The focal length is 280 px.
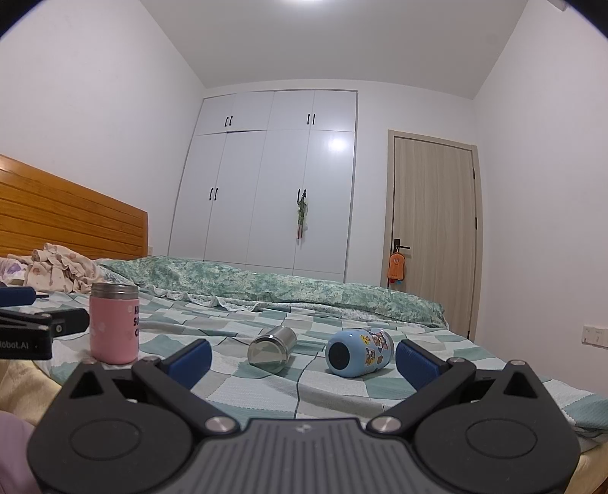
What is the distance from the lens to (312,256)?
7.896ft

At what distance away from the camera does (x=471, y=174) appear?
2.246 metres

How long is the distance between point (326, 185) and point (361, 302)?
1.577 m

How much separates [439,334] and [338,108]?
8.045 feet

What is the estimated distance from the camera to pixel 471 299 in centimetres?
219.1

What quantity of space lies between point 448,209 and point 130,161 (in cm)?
277.2

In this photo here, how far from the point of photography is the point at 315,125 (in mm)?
2477

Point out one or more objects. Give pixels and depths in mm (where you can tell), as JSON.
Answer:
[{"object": "steel cup", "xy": [272, 349], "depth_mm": 427}, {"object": "bed", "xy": [342, 388]}, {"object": "upright pink cup", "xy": [114, 323], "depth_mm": 326}]

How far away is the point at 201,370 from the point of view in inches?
4.70

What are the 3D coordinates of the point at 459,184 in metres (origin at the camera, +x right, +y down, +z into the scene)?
(1.426, -0.832, 2.260)

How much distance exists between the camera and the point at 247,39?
1952 millimetres

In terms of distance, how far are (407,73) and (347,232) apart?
5.970 feet

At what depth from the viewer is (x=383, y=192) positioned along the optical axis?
7.727 ft

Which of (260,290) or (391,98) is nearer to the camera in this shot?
(260,290)

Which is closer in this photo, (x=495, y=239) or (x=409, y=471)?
(x=409, y=471)

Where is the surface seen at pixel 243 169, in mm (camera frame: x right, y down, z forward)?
(-598, -1003, 2549)

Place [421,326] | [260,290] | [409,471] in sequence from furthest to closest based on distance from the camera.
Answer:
1. [260,290]
2. [421,326]
3. [409,471]

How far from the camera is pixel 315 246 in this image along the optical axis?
240.8cm
